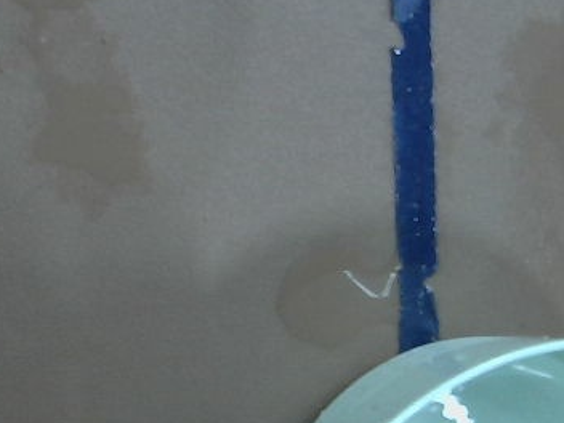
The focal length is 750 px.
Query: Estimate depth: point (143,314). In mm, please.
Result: 161 mm
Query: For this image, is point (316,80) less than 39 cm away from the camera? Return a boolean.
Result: true
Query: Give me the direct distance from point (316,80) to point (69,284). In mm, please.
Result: 70 mm
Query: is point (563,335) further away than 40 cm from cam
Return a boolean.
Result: false
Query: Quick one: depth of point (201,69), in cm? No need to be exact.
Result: 16 cm
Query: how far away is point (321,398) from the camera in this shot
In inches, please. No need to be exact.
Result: 7 in
